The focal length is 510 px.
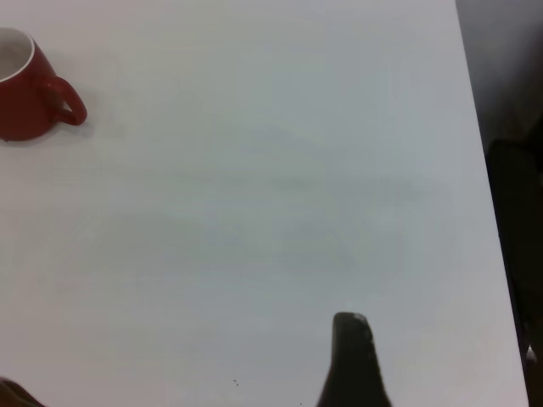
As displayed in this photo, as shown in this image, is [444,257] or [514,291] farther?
[514,291]

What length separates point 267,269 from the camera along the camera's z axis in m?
0.49

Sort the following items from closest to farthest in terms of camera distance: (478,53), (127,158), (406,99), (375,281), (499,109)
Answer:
(375,281) < (127,158) < (406,99) < (478,53) < (499,109)

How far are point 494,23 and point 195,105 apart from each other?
58.1cm

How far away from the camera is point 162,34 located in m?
0.63

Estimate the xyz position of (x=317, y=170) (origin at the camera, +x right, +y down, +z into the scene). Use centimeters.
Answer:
(5.4, -4.0, 54.8)

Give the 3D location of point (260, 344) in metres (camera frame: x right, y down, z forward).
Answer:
(-0.006, 0.121, 0.458)

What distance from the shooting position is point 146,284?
1.579 feet

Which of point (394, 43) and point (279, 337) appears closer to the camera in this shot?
point (279, 337)

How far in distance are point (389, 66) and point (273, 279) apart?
1.002 ft

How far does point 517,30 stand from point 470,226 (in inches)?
20.90

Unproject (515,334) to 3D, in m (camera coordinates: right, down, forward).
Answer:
(0.224, 0.114, 0.469)

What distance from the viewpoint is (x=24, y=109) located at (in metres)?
0.51

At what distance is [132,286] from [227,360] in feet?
0.37

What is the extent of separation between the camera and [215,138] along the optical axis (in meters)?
0.56

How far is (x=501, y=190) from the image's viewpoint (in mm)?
704

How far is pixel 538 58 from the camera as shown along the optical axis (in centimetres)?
92.4

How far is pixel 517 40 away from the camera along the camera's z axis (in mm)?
900

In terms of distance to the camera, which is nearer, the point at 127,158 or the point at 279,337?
the point at 279,337

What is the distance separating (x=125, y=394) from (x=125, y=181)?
211 mm

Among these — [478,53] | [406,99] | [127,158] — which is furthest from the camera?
[478,53]

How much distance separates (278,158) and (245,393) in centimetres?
24.0

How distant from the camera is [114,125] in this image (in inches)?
22.31
